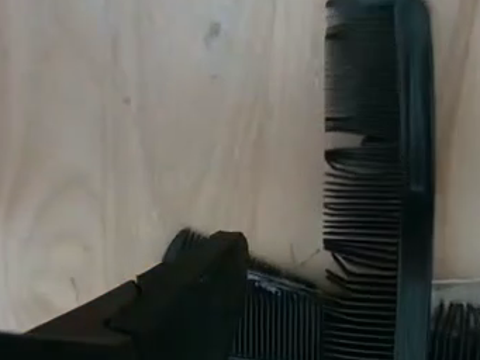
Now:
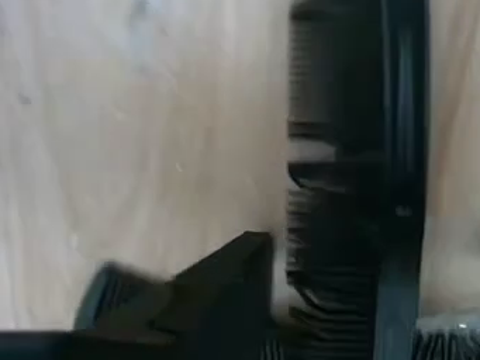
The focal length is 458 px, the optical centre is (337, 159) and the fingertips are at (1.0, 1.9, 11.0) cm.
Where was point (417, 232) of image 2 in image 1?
[429, 208]
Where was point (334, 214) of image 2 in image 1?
[360, 191]
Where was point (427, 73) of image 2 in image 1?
[430, 74]
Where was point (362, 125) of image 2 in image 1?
[382, 120]
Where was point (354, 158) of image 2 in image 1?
[376, 145]
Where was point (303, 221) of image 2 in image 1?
[335, 197]
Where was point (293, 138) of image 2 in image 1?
[328, 130]
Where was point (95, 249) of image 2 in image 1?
[170, 221]
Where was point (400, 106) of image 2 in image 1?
[411, 103]
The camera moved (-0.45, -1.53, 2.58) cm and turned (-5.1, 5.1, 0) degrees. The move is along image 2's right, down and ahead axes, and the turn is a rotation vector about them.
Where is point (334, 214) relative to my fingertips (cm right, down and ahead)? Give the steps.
In image 1: (360, 191)
Lens distortion: small
With the camera's turn undone = (360, 191) rotated by (5.1, -5.1, 0) degrees = (319, 150)
Disparity in y = 150 - 214 = -64 px
Pixels from centre = 150 - 159 = -9 px
Depth = (focal length * move down - pixels from centre * move ahead) / disparity = (458 * (-1.53) - (-9) * 2.58) / (-64) = (-700.74 - (-23.22)) / (-64) = -677.52 / (-64) = 10.6 cm
Right of the camera = (x - centre x) * depth / focal length = (334 - 337) * 10.6 / 458 = -0.1 cm
Down from the camera = (y - centre y) * depth / focal length = (214 - 159) * 10.6 / 458 = 1.3 cm
From the fingertips = (right, down, depth) - fingertips = (-0.1, 1.3, 10.6) - (1.0, 1.9, 11.0) = (-1.1, -0.6, -0.4) cm
Between the fingers? yes
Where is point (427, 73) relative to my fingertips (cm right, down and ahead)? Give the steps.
In image 1: (430, 74)
Lens distortion: small
With the camera's turn undone = (430, 74) rotated by (5.1, -5.1, 0) degrees = (390, 33)
Disparity in y = 33 - 73 = -40 px
Pixels from centre = 33 - 159 = -126 px
Depth = (focal length * move down - pixels from centre * move ahead) / disparity = (458 * (-1.53) - (-126) * 2.58) / (-40) = (-700.74 - (-325.08)) / (-40) = -375.66 / (-40) = 9.4 cm
Right of the camera = (x - centre x) * depth / focal length = (427 - 337) * 9.4 / 458 = 1.8 cm
Down from the camera = (y - centre y) * depth / focal length = (73 - 159) * 9.4 / 458 = -1.8 cm
From the fingertips = (right, down, depth) - fingertips = (1.8, -1.8, 9.4) - (1.0, 1.9, 11.0) = (0.8, -3.7, -1.6) cm
Between the fingers? no
